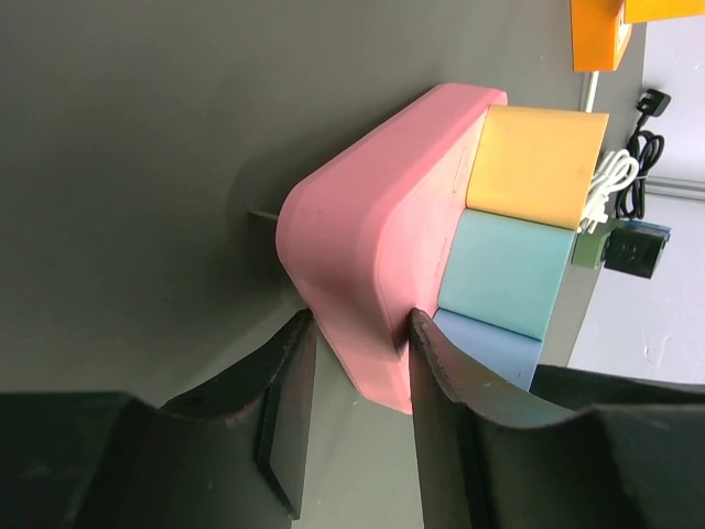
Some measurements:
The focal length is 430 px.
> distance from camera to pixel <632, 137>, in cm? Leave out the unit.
67
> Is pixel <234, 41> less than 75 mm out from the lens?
no
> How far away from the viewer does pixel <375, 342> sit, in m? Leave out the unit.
0.14
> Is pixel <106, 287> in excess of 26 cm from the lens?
no
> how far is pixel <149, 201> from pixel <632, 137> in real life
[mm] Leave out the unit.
770
